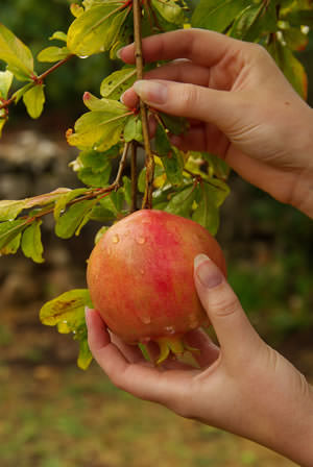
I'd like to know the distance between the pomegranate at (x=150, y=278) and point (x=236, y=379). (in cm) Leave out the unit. 10.7
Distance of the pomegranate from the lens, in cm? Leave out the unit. 48.5
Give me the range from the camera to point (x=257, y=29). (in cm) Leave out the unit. 61.6
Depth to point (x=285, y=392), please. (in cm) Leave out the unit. 54.5
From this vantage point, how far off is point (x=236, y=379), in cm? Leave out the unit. 54.2
